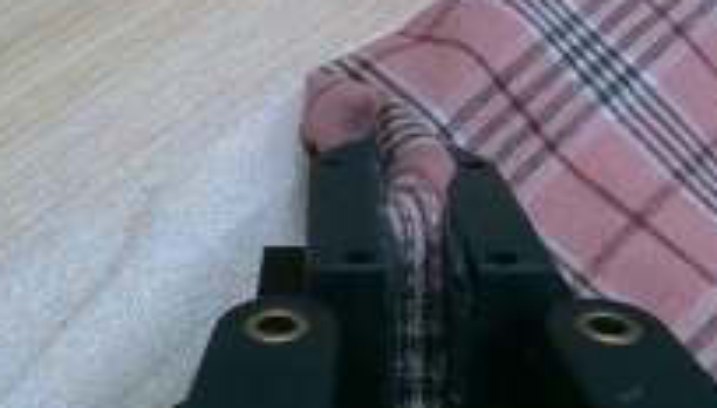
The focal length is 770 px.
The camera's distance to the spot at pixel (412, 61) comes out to 4 inches.
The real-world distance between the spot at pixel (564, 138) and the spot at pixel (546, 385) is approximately 2 inches.
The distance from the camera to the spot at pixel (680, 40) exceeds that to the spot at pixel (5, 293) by 1 inch.
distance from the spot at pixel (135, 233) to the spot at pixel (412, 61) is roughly 2 inches
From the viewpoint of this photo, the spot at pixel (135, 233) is 4 inches away.
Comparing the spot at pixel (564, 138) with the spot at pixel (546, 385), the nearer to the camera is the spot at pixel (546, 385).
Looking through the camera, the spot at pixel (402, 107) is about 4 inches away.
